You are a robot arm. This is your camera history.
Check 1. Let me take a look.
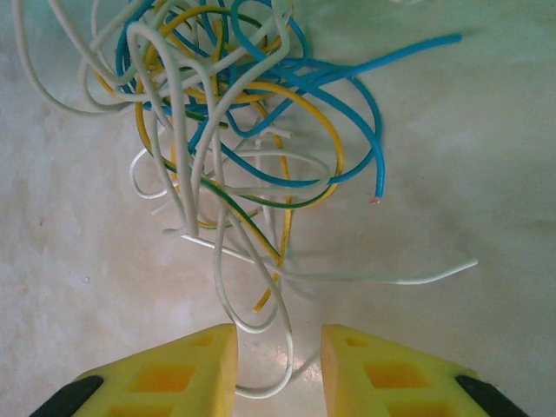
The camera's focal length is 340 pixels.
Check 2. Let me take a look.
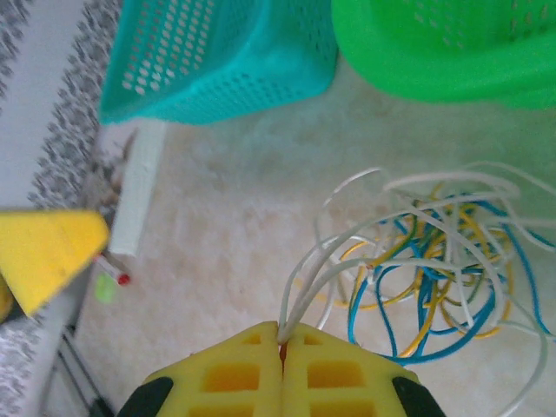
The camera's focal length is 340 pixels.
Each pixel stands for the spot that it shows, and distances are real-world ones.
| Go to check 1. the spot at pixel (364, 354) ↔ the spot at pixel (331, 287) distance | 3.4 cm |
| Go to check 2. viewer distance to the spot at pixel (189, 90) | 21.7 cm |
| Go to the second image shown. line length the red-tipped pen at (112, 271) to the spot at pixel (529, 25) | 49.9 cm |
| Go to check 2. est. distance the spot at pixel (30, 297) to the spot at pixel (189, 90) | 14.7 cm |
